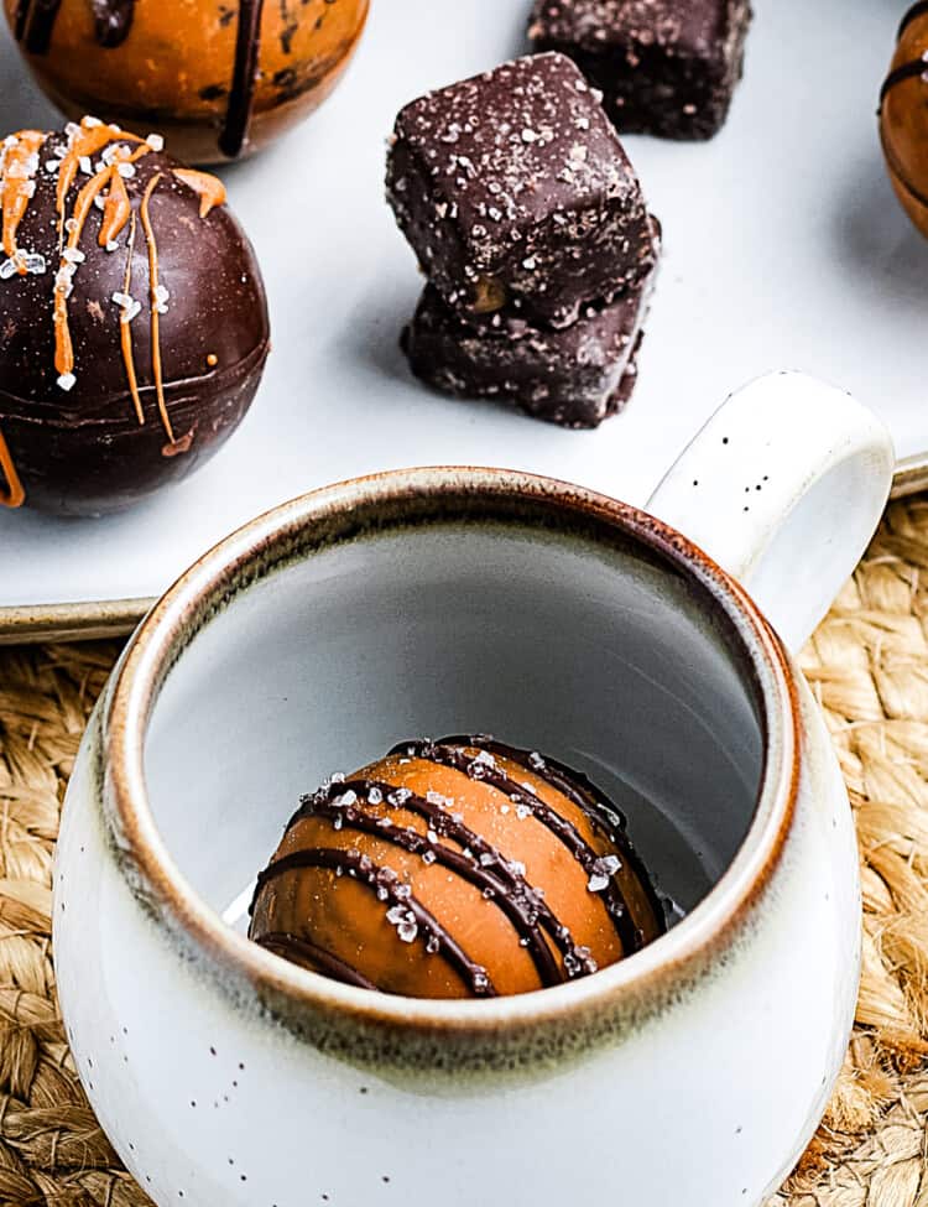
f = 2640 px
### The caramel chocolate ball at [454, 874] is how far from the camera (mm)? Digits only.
322

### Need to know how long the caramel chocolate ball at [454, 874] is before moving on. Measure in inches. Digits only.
2

